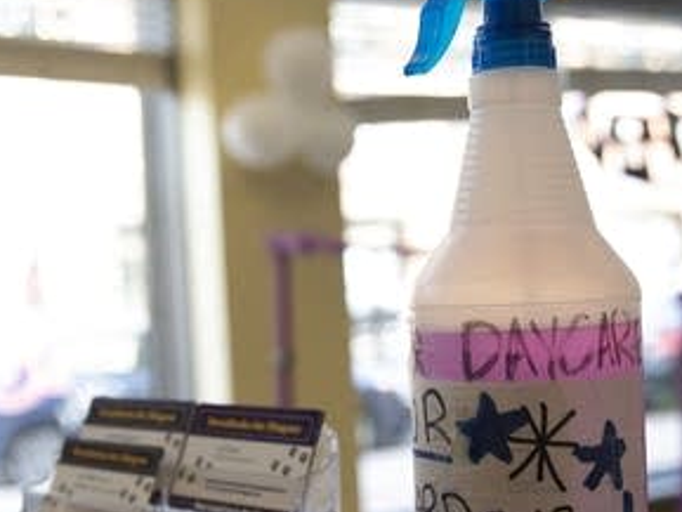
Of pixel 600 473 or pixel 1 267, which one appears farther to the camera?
pixel 1 267

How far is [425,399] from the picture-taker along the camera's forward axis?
687mm

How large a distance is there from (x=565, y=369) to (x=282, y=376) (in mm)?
2659

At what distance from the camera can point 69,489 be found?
954 mm

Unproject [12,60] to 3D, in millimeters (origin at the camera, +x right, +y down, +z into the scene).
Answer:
(-761, -454, 3272)

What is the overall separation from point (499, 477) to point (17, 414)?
2.94 meters

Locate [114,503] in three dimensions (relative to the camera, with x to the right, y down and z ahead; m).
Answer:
(-0.15, 0.16, 0.91)

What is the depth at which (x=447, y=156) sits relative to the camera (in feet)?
13.2

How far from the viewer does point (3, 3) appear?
3.33m

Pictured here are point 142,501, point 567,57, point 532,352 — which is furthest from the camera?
point 567,57

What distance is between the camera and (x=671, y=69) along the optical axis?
452cm

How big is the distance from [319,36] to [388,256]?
28.6 inches

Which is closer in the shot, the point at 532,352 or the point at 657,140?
the point at 532,352

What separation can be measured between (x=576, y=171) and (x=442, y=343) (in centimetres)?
11

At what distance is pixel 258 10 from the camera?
3.50 m

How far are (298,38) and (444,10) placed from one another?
2.68 meters

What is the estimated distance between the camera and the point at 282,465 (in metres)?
0.85

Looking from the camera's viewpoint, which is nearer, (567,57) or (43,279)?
(43,279)

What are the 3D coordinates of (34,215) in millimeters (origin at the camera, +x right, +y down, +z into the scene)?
(-759, -98, 3463)

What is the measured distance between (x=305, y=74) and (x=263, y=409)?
2.52 m

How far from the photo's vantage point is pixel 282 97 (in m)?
3.35

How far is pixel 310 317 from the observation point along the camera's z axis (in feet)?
11.7

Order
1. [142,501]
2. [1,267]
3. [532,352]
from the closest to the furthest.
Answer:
1. [532,352]
2. [142,501]
3. [1,267]
